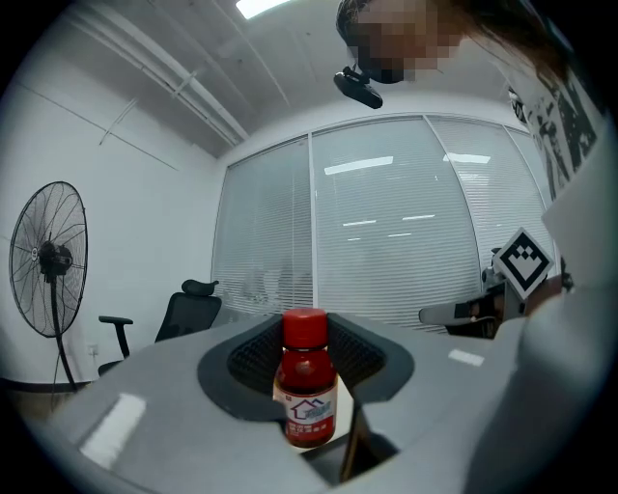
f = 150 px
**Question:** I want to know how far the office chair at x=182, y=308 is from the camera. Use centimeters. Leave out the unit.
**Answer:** 90.7

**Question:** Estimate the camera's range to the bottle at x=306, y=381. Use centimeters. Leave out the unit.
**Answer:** 8.8

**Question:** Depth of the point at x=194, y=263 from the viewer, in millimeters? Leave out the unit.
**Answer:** 1243

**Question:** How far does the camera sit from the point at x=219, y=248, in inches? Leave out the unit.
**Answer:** 52.9

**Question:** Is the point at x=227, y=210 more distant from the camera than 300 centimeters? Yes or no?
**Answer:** No

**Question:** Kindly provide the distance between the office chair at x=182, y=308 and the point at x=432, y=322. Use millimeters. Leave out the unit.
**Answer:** 1434

